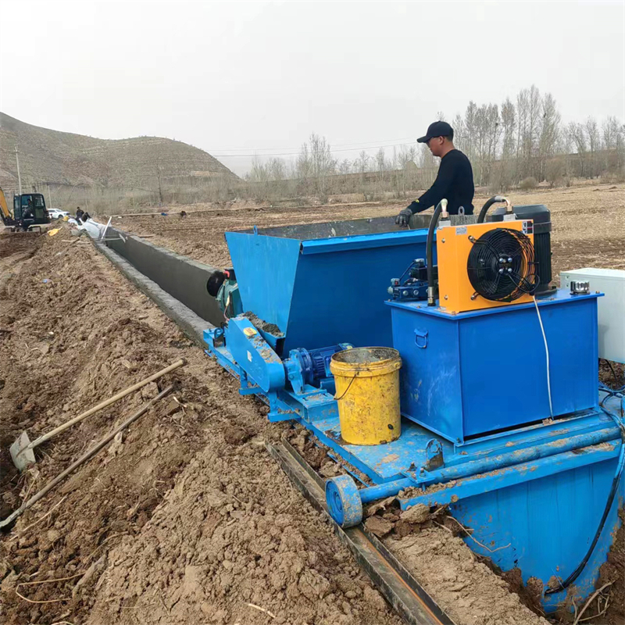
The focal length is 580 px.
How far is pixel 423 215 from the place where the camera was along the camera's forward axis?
229 inches

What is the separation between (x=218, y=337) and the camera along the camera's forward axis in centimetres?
631

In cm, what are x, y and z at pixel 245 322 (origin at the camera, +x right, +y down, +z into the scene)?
(-58, 8, 502)

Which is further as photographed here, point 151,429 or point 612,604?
point 151,429

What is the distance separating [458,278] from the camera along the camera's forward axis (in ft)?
10.8

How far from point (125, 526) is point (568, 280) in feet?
12.0

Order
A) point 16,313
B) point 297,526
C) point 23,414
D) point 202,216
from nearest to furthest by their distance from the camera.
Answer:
point 297,526 < point 23,414 < point 16,313 < point 202,216

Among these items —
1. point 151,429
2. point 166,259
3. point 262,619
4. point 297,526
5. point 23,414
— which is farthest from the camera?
point 166,259

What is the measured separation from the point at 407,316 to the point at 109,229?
22.8 meters

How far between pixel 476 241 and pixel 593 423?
1.45 metres

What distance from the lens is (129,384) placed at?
6082mm

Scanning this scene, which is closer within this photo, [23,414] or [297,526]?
[297,526]

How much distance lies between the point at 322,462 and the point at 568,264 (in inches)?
358

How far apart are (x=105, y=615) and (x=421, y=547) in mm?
1734

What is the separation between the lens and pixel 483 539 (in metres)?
3.32

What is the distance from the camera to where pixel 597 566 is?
12.3ft

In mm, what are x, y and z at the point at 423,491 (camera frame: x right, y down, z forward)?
(606, 976, 3139)

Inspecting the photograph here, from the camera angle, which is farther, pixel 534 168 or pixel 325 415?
pixel 534 168

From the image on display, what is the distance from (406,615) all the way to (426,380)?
1547mm

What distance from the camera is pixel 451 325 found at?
331 cm

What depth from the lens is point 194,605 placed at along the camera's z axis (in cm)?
276

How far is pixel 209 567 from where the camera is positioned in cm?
294

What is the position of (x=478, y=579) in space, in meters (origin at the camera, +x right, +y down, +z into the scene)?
(0.77, 1.23, 2.66)
